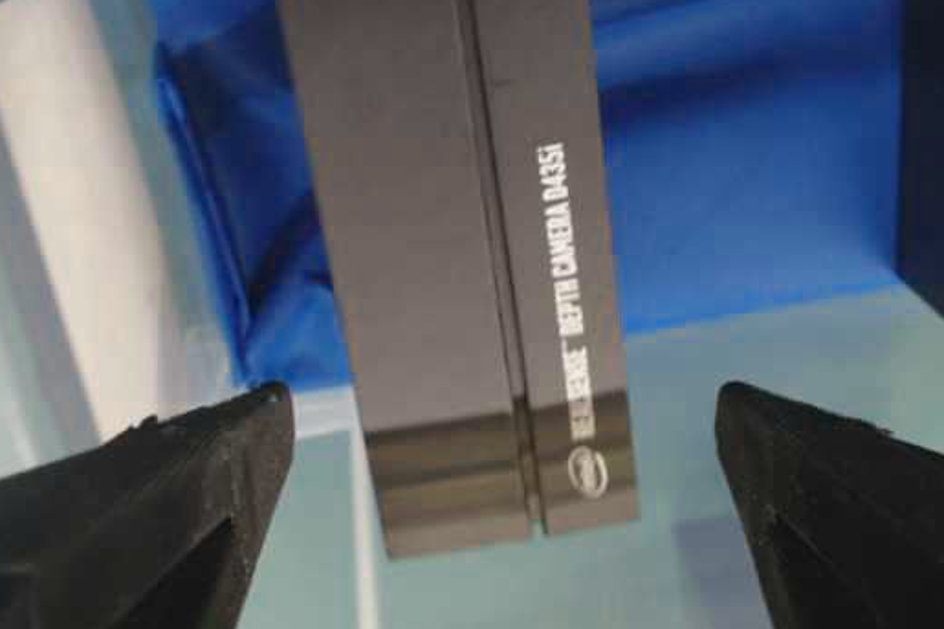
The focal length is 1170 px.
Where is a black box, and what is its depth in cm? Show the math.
Position in the image: (442, 55)
Edges: (328, 245), (606, 206)
Size in pixels = √((606 − 328)² + (245 − 206)²) = 281 px
Physical size ≈ 5.2 cm
Depth = focal length × physical size ÷ size in pixels = 1170 × 5.2 ÷ 281 = 21.7 cm
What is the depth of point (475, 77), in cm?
20.9
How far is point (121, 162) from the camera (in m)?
0.240
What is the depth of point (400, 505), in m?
0.241
